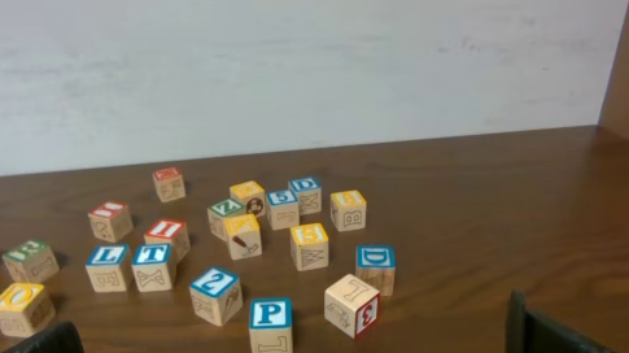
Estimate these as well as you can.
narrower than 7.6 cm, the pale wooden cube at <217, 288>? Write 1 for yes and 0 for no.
1
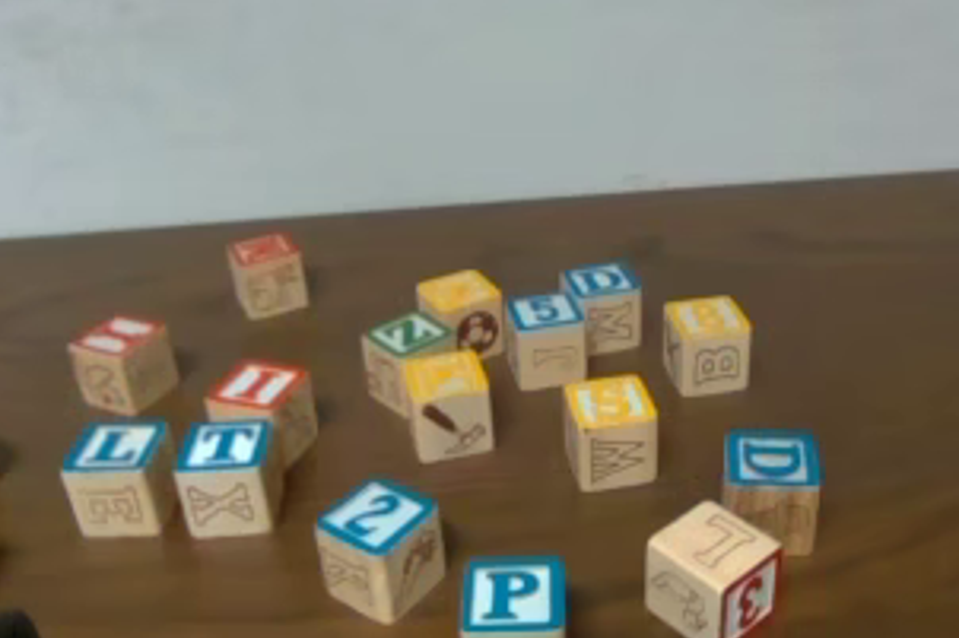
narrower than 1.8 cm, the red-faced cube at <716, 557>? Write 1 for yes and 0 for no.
0
